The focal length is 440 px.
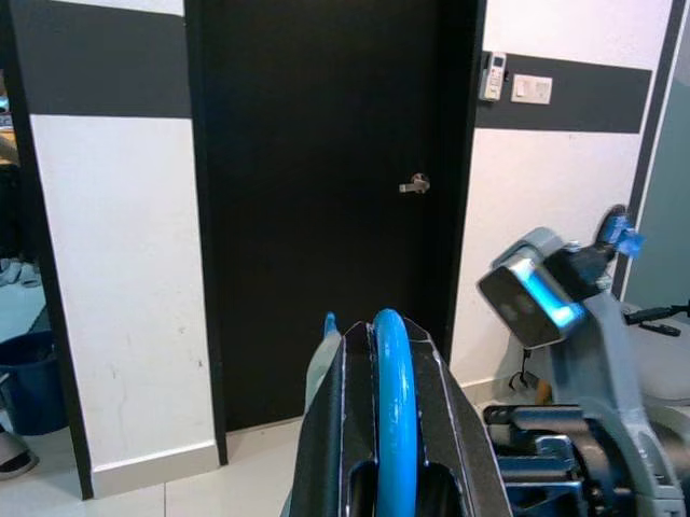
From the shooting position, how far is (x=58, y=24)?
0.871 metres

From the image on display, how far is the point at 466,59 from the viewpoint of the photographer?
116.7 centimetres

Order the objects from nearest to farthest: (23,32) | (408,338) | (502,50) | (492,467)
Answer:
(492,467) → (408,338) → (23,32) → (502,50)

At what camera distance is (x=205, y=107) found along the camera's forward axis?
1.042 m

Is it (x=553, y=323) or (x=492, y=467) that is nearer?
(x=492, y=467)

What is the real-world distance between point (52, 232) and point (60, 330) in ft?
0.753

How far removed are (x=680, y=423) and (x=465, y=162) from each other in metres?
1.150

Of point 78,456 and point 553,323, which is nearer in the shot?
point 553,323

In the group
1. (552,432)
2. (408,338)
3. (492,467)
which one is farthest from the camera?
(552,432)

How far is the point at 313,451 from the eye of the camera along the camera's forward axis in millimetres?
72

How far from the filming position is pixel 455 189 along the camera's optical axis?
50.12 inches

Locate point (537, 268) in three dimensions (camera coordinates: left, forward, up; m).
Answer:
(-0.078, 0.175, -0.006)

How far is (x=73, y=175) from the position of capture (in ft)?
3.116

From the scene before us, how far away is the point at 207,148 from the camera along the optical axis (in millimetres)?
1069

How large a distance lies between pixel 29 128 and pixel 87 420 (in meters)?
0.685

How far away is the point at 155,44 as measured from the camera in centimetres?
93.5

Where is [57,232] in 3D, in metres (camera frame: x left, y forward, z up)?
(0.635, 0.966, 0.050)

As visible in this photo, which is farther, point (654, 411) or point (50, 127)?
point (50, 127)

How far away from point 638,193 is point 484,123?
0.743 meters

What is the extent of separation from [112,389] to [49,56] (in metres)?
0.757

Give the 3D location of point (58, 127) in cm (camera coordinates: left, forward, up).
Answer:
(60.0, 91.7, 26.8)

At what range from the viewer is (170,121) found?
98.6 centimetres

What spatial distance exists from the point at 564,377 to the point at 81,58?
105.7cm
